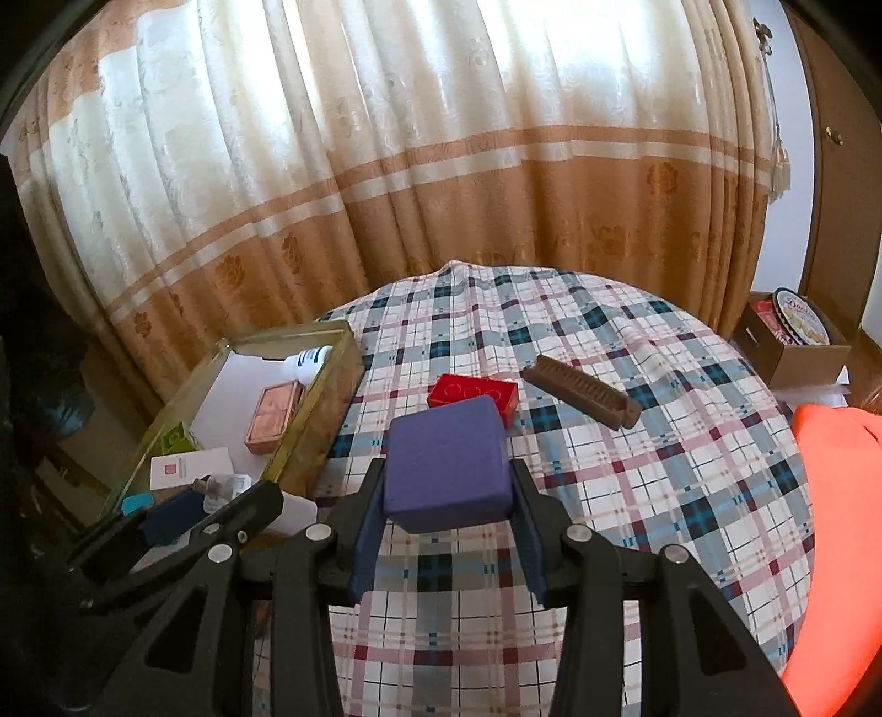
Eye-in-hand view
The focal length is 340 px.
If some code reports x(the purple block at [448, 474]) > x(the brown folding comb) for this photo, which way across the image, right or left, does its x-axis run?
A: right B: left
=> B
To grab the brown folding comb from the side while staying clear of the purple block at [448, 474], approach from its left or right side, camera's view?
A: right B: left
=> A
If a function returns true when its first argument is farther from the camera, does `check(the brown folding comb, the purple block at [448, 474])` return true?
A: yes B: no
=> A
